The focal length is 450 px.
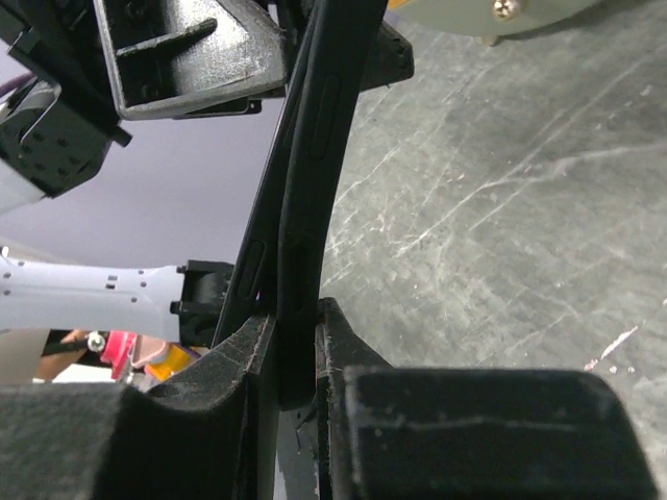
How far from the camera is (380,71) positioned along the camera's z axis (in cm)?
17.4

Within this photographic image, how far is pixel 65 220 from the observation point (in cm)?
67.3

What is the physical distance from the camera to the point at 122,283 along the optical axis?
0.425 m

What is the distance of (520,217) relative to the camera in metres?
0.324

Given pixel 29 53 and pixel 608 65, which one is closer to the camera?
pixel 29 53

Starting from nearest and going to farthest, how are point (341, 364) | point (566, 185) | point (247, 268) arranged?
point (341, 364) → point (247, 268) → point (566, 185)

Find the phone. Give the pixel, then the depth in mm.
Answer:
[248, 266], 120 mm

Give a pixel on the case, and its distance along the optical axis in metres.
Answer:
(317, 135), 0.096 metres

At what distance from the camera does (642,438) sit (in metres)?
0.218

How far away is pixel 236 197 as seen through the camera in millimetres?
727

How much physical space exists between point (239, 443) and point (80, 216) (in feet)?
2.366

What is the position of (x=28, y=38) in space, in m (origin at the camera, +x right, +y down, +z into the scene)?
(-0.166, -0.115, 0.238)

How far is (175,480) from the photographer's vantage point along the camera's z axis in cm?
4.8

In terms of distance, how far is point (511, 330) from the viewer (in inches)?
11.76

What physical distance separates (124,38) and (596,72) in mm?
299

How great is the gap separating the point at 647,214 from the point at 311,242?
22.9 centimetres

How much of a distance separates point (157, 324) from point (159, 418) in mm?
420

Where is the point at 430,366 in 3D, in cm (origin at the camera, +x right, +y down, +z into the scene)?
(7.4, 8.9, 34.8)

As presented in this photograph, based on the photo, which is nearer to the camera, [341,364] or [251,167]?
[341,364]
